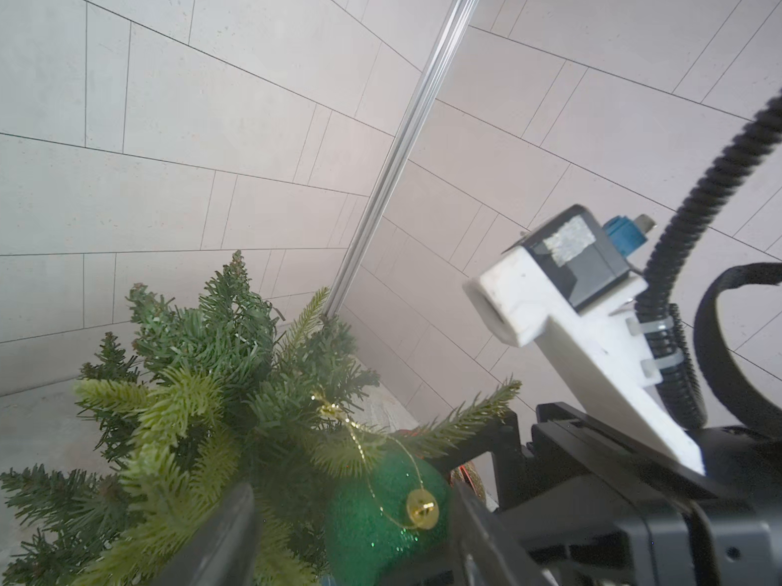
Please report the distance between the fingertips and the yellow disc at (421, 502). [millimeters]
approx. 39 mm
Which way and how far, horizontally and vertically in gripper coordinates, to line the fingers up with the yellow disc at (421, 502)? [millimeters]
right by 24 mm, then down by 27 mm
